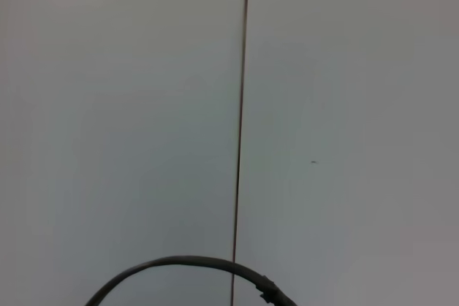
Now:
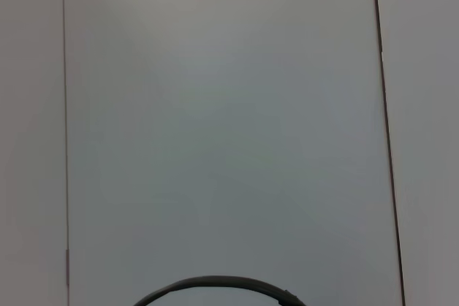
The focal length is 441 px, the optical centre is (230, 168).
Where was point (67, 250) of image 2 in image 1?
out of view
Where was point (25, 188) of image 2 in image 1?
out of view
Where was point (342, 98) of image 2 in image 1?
[208, 29]
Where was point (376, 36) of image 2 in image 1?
out of view
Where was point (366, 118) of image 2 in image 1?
[227, 52]
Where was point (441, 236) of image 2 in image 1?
[274, 165]
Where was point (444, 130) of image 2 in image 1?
[289, 73]
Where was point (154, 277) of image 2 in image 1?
out of view
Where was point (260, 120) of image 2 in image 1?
[127, 37]
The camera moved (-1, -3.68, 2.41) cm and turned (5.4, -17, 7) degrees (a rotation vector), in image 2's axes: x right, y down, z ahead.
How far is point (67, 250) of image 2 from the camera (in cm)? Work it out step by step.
In image 1: out of view, so can't triangulate
Estimated depth ~ 57.2 cm
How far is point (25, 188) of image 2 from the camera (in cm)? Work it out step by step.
In image 1: out of view, so can't triangulate
Estimated depth ~ 60.9 cm
